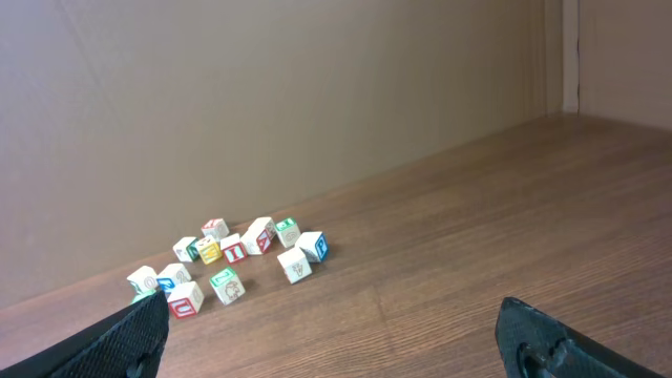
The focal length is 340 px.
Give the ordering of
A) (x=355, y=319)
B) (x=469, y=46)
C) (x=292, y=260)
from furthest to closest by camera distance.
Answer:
(x=469, y=46) > (x=292, y=260) > (x=355, y=319)

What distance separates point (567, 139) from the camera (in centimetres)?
55.7

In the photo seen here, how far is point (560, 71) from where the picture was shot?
2.112ft

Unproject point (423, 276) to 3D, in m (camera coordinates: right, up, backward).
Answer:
(0.101, -0.098, -0.375)

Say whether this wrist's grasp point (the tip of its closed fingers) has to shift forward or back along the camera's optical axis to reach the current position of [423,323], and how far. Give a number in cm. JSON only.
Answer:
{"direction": "forward", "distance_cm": 22.5}

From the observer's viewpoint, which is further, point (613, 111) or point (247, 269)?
point (613, 111)

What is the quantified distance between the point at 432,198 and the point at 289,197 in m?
0.264

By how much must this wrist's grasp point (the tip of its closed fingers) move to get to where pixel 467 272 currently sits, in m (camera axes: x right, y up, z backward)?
(0.144, -0.055, -0.266)

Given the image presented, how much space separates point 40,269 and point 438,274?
68.7cm

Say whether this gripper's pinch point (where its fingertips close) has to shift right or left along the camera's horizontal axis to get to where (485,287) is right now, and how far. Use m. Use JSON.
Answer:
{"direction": "right", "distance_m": 0.152}

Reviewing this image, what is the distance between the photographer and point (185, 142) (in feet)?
1.888

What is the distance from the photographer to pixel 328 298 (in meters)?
0.389

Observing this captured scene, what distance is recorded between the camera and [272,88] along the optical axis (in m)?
0.568

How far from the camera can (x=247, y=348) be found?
358mm

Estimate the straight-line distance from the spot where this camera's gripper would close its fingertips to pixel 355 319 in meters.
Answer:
0.274

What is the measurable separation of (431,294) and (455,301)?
2.6cm

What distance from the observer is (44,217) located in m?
0.579

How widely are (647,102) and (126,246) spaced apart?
0.900 m

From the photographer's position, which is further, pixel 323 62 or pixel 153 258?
pixel 153 258

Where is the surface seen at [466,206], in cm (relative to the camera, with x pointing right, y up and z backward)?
(18.6, -2.5, -47.2)

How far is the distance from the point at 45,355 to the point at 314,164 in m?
0.572

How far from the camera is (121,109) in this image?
54.0 cm

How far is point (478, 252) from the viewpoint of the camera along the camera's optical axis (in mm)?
384

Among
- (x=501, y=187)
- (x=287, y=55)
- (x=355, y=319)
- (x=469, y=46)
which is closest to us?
(x=355, y=319)

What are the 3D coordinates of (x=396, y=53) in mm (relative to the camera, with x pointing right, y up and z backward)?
(109, 232, -581)

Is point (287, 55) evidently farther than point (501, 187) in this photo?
Yes

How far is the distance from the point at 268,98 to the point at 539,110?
1.718 ft
